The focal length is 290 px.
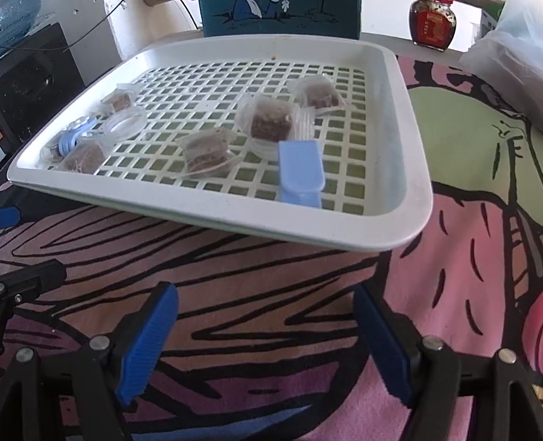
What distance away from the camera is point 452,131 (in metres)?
0.20

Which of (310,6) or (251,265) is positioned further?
(310,6)

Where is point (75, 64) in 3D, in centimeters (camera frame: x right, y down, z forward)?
(-38.2, -30.0, 39.4)

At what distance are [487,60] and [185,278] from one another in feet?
1.29

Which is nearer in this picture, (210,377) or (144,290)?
(210,377)

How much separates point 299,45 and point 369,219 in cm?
24.1

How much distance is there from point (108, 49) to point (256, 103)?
46.3cm

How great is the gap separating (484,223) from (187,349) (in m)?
0.18

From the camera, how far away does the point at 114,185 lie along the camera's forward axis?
0.13m

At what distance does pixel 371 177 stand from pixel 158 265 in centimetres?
12.9

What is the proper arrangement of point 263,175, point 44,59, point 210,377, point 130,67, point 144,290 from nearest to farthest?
point 210,377
point 144,290
point 263,175
point 130,67
point 44,59

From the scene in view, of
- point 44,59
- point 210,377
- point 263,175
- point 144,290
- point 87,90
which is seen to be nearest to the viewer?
point 210,377

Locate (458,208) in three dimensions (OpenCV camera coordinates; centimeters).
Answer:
(11.6, -0.6, 14.9)

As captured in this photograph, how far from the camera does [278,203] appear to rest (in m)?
0.12

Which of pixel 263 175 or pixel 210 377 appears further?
pixel 263 175

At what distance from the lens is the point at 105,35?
15.04 inches

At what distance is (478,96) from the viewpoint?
236 millimetres

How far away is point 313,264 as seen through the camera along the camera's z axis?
13.8 cm

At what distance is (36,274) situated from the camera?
0.381 ft

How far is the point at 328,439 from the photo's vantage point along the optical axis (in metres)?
0.09

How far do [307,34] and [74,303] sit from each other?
0.43 m

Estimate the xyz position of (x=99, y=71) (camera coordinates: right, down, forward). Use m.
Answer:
(-0.348, -0.298, 0.439)

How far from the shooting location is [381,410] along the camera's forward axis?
0.299ft
